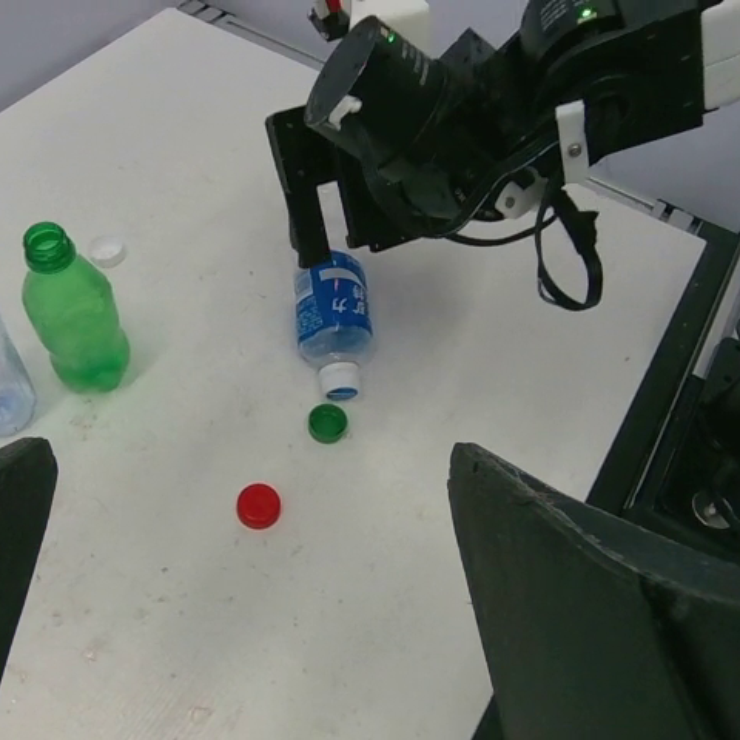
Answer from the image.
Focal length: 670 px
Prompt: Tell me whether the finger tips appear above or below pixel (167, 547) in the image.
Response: Above

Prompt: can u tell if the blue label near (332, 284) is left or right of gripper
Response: right

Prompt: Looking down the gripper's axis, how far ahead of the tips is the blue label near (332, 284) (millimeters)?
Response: 313

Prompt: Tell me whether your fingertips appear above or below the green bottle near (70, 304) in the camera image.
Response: Below

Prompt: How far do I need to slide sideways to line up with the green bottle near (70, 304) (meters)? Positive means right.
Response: -0.135

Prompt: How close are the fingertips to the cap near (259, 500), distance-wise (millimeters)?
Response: 344

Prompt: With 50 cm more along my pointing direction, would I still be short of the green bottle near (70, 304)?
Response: No

